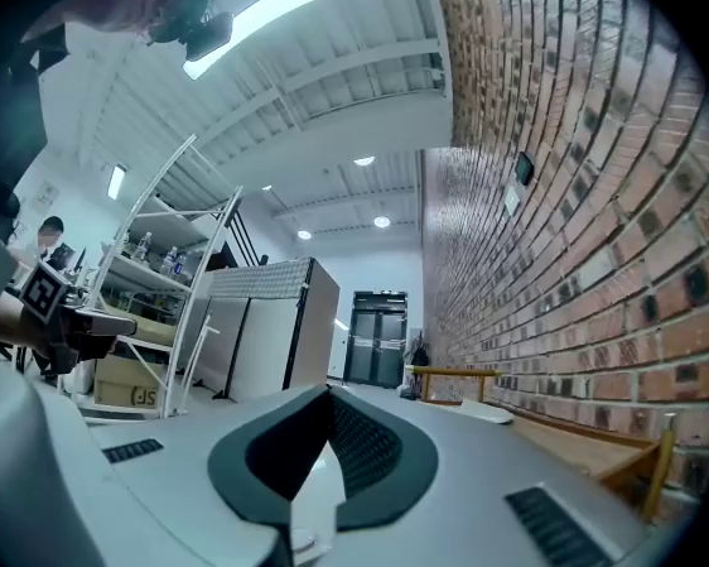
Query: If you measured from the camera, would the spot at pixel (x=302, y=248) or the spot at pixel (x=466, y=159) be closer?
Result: The spot at pixel (x=466, y=159).
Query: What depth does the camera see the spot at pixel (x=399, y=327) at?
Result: ~6.34 metres.
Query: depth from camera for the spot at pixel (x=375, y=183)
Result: ~5.84 metres.
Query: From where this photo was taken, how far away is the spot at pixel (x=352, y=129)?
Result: ~1.41 metres.
